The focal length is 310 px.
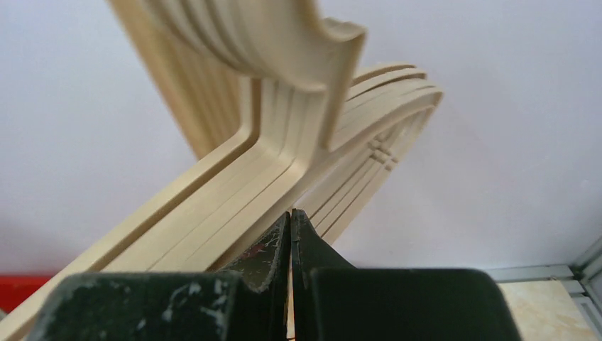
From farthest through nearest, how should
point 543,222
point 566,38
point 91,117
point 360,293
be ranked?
point 543,222 → point 91,117 → point 566,38 → point 360,293

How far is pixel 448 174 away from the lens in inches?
15.93

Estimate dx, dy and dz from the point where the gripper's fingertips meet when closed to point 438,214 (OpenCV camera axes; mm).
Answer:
(211, 44, 313)

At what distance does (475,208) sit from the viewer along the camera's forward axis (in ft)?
1.482

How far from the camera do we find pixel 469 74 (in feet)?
1.021

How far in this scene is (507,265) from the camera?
570 millimetres

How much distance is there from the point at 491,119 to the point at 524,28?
10.0 centimetres

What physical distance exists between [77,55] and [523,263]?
74.9 cm

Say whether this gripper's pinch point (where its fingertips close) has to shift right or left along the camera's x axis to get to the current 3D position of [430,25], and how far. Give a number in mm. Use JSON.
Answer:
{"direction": "right", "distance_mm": 122}

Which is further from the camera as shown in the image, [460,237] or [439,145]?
[460,237]

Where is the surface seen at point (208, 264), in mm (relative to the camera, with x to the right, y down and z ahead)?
(-33, 33, 110)

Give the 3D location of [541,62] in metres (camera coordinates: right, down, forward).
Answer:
(0.239, -0.109, 0.302)

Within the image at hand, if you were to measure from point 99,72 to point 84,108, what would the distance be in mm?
52

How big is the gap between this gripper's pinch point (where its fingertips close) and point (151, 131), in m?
0.275

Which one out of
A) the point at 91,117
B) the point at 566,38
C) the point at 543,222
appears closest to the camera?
the point at 566,38

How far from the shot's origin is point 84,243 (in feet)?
1.658

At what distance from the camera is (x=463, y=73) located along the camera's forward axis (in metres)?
0.310

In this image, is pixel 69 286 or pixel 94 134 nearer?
pixel 69 286

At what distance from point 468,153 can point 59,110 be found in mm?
477

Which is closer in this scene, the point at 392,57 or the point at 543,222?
the point at 392,57

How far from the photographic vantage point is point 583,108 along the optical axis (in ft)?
1.105

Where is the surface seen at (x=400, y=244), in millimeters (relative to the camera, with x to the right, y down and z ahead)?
(166, 122, 516)

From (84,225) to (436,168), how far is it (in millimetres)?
524

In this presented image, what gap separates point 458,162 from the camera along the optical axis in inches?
15.37

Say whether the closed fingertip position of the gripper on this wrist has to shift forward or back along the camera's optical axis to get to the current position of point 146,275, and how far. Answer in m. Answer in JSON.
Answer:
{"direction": "back", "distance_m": 0.115}

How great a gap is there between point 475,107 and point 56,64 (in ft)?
1.426

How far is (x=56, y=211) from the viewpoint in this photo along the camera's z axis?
1.461ft
